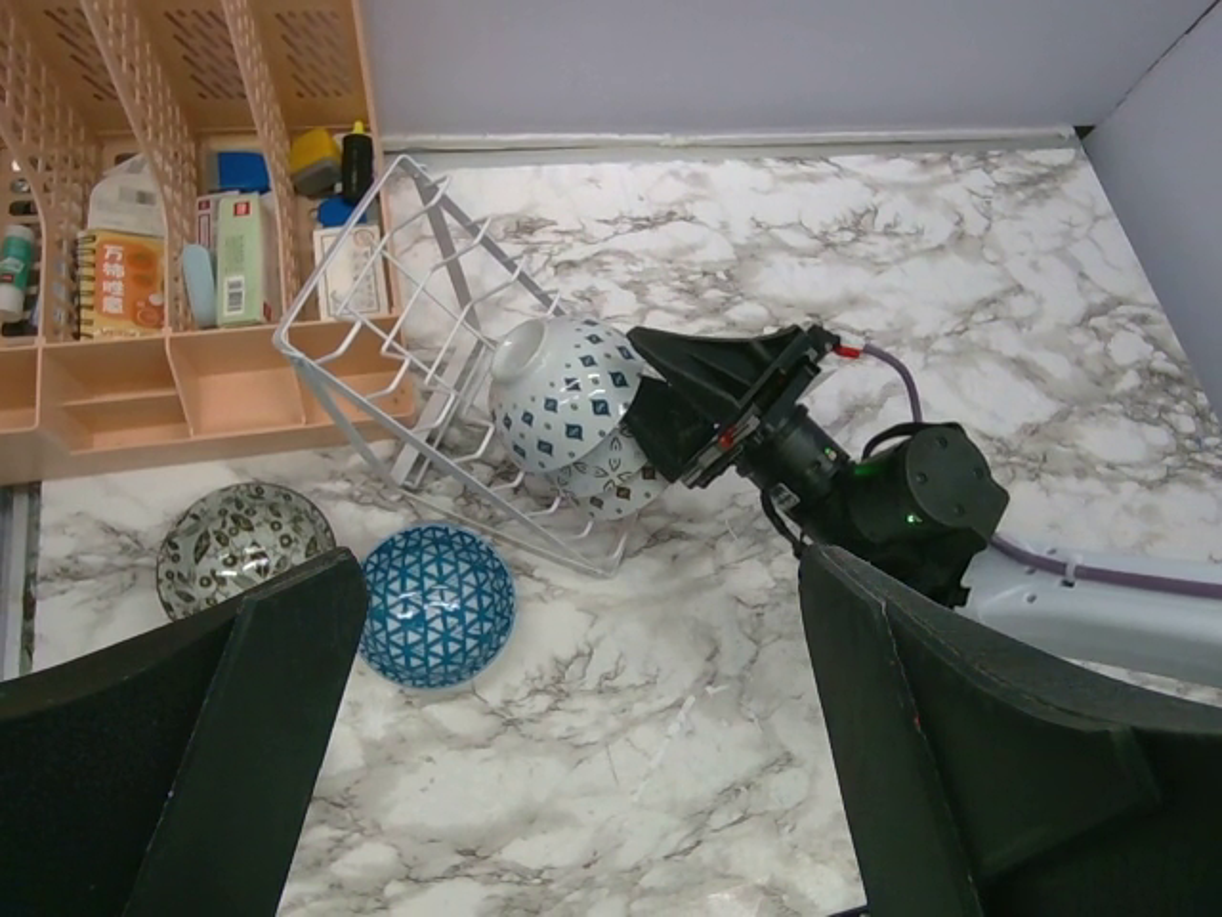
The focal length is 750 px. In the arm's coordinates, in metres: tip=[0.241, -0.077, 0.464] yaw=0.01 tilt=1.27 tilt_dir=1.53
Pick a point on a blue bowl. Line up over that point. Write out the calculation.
Blue bowl: at (443, 602)
Going straight down, the gripper lands at: (504, 722)
Offset right in the image ~ -0.048 m
Offset up in the image ~ 0.076 m
Image right, in the arm's axes = (cos(yaw), sin(yaw)) = (cos(0.01), sin(0.01)) = (1.000, 0.010)
Image up, in the arm's axes = (-sin(yaw), cos(yaw)) = (-0.010, 1.000)
Move = offset right * image right + offset up * image up = -0.048 * (1.000, 0.010) + 0.076 * (-0.010, 1.000) = (-0.049, 0.076) m
New position = tip + move = (0.241, -0.077) + (-0.049, 0.076) = (0.192, -0.001) m
Distance to move = sqrt((-0.049)**2 + 0.076**2) = 0.090 m
Lined up already (within 0.02 m)? 0.090 >= 0.02, so no
